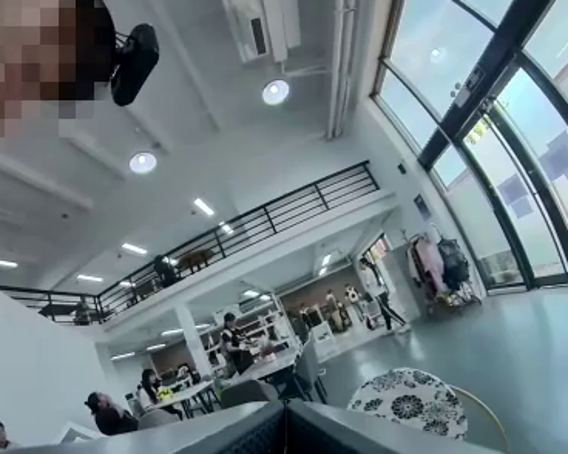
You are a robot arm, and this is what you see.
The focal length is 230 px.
- deeper of the point at (119, 161) and the point at (292, 385): The point at (119, 161).
- deeper of the point at (156, 244) and the point at (159, 195): The point at (156, 244).
- deeper of the point at (107, 150) and the point at (335, 325): The point at (335, 325).
